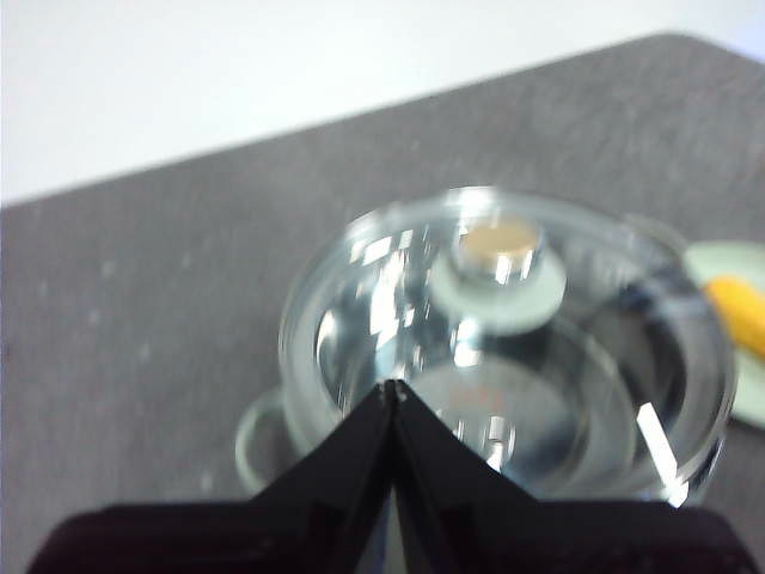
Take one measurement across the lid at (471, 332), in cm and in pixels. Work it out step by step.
Real size ≈ 24.8 cm
Edges: (290, 296), (732, 384)
Size in pixels = sqrt((732 - 290)^2 + (384 - 296)^2) = 451 px
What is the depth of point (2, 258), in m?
0.618
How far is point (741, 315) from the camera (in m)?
0.435
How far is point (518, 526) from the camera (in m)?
0.054
